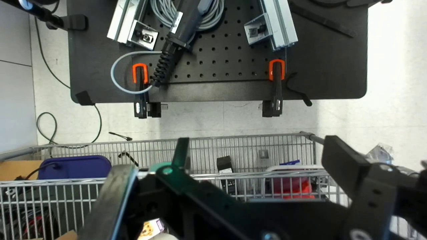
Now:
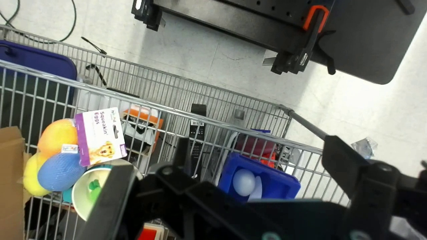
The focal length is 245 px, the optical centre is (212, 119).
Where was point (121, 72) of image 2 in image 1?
[147, 151]
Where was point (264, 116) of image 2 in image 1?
[288, 148]
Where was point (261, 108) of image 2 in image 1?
[282, 142]
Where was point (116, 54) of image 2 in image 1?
[140, 136]
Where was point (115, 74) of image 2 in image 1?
[143, 154]
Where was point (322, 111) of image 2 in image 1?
[344, 124]
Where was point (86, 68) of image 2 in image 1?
[118, 157]
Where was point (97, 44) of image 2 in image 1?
[123, 133]
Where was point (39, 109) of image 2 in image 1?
[86, 210]
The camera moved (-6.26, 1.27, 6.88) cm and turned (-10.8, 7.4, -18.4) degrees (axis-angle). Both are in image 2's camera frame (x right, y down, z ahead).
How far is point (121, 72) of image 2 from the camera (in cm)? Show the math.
Same point in image 1: (147, 151)
Lens distortion: small
Without the rotation = (147, 151) rotated by (10.8, -7.4, 18.4) degrees = (112, 77)
Shift in x = 112 - 121 = -9 px, too small to triangulate
Estimated depth ≈ 116.9 cm
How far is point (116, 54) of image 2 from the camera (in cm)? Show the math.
Same point in image 1: (140, 136)
Lens distortion: small
Without the rotation = (140, 136) rotated by (10.8, -7.4, 18.4) degrees = (109, 60)
Shift in x = 109 - 116 = -7 px, too small to triangulate
Estimated depth ≈ 118.3 cm
